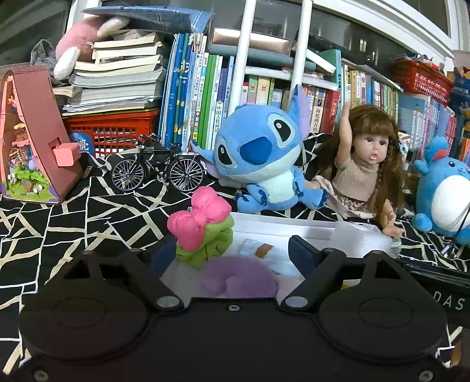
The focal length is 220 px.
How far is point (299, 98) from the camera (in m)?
0.364
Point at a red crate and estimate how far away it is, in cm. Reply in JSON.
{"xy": [113, 133], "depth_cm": 38.7}
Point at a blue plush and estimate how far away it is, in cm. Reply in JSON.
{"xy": [255, 154], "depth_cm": 31.8}
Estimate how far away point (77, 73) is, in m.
0.314
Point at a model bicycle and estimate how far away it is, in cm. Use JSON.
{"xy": [183, 171], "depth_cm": 40.2}
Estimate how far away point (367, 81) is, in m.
0.434
